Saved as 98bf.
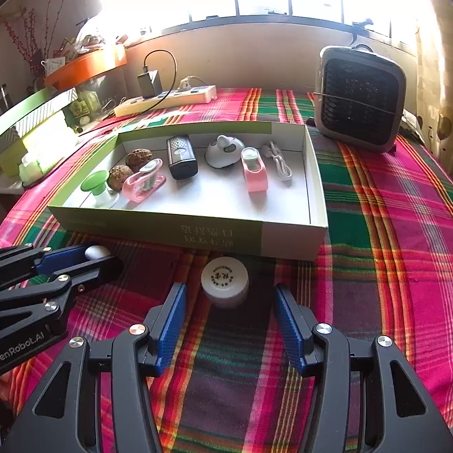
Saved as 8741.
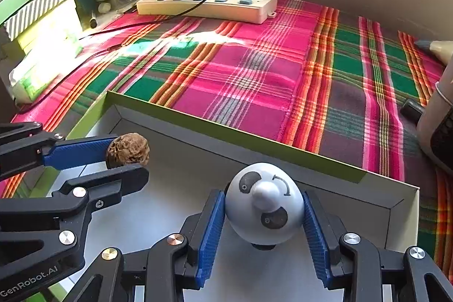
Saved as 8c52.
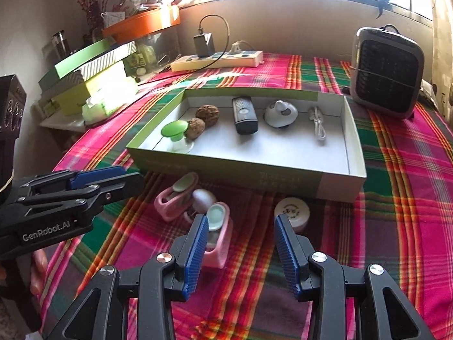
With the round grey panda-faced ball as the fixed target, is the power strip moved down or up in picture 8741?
down
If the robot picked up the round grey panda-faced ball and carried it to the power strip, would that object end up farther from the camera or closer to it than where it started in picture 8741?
farther
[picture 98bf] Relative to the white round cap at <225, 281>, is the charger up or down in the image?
up
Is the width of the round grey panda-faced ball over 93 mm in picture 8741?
No
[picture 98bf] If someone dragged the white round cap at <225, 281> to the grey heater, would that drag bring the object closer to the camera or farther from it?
farther
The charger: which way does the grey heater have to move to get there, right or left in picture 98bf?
left
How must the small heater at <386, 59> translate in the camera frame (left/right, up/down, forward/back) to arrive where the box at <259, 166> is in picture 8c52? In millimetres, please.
left 191, down 152, back 32
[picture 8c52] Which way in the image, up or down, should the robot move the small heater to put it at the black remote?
down
